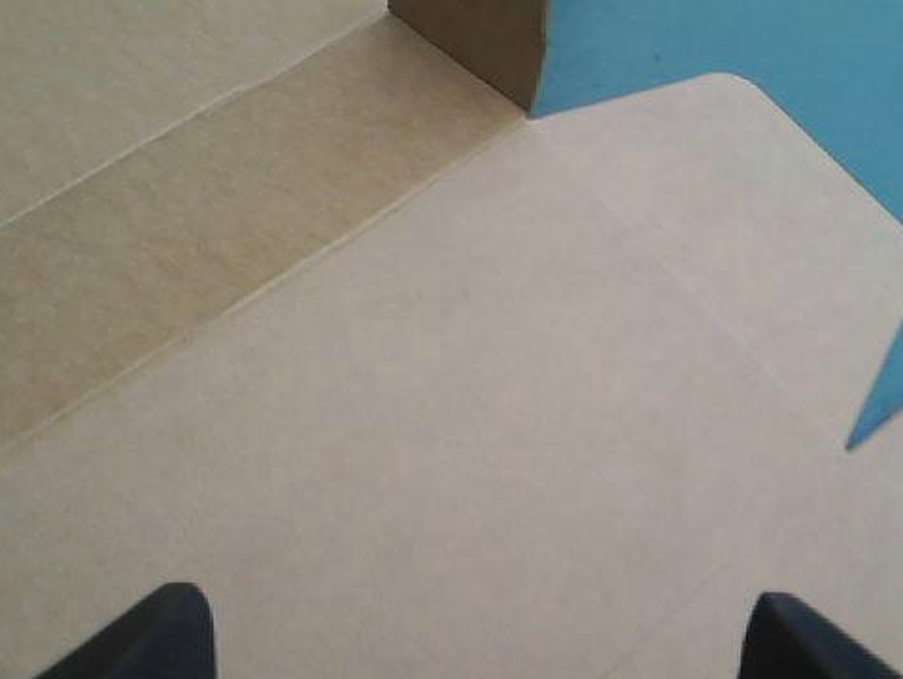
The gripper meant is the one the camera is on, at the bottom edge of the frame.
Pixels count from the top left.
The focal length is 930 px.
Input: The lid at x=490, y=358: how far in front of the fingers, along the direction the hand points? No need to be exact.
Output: Around 25 cm to go.
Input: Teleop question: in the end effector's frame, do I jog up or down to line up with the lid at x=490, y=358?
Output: Move the gripper down.
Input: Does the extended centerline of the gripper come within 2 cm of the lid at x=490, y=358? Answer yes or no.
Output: No
